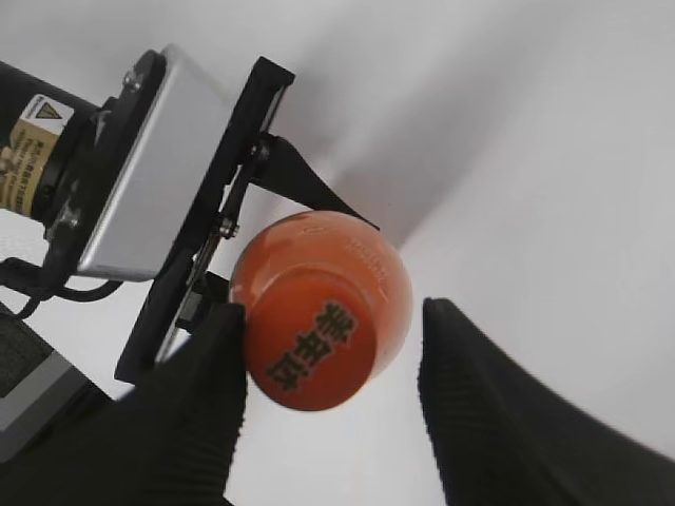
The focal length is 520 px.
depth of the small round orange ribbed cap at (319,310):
11 centimetres
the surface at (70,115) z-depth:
21 centimetres
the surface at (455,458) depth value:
9 centimetres
